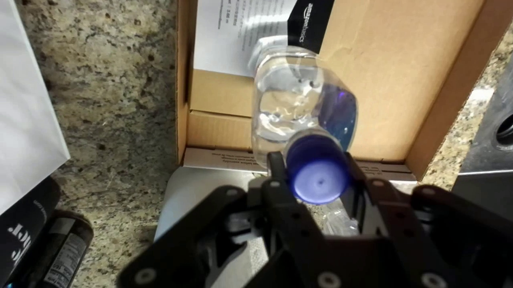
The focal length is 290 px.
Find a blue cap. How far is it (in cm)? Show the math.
Pixel: (319, 182)
Opposite edges: (308, 135), (324, 203)
Size in the image = sqrt((324 - 308)^2 + (203 - 135)^2) = 70 px
Physical size ≈ 3.6 cm
Distance = focal length * physical size / size in the image = 290 * 3.6 / 70 = 14.9 cm
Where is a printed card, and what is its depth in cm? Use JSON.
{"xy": [240, 44], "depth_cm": 29.2}
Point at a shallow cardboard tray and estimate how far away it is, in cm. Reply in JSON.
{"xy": [453, 96], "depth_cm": 35.7}
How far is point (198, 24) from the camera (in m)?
0.277
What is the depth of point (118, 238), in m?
0.452
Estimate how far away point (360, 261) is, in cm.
8.7
